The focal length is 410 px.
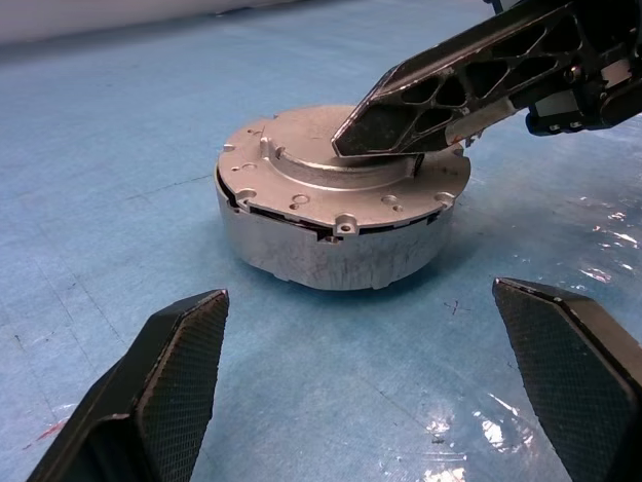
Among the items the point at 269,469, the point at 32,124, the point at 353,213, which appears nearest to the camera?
the point at 269,469

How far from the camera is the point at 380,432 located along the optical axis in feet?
0.37

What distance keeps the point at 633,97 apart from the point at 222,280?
148 millimetres

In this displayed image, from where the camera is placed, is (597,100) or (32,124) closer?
(597,100)

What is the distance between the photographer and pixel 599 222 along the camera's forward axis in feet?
0.62

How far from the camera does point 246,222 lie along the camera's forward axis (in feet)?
0.45

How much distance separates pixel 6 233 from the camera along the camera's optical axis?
0.17m

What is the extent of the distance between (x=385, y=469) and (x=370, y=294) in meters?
0.06

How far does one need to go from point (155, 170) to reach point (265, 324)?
0.410 feet

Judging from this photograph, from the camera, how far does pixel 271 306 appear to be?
14.7cm

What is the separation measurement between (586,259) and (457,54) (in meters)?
0.11

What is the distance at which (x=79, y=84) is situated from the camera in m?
0.31

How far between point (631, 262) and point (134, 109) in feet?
0.98

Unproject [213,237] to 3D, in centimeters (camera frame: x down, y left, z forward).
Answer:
(-0.1, 4.7, 17.8)

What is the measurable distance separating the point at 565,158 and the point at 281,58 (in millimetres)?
254

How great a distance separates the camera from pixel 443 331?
0.14 m

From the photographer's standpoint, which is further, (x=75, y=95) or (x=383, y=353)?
(x=75, y=95)

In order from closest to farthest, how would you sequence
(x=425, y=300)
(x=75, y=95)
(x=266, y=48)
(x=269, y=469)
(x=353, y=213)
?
(x=269, y=469) → (x=353, y=213) → (x=425, y=300) → (x=75, y=95) → (x=266, y=48)

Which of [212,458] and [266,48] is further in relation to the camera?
[266,48]

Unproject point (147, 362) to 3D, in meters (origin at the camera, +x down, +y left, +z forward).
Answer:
(0.021, 0.029, 0.068)

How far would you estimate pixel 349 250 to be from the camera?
0.423 feet

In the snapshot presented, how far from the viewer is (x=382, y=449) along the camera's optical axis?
0.362 ft

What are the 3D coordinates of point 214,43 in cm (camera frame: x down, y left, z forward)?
(-19.6, 10.6, 39.9)
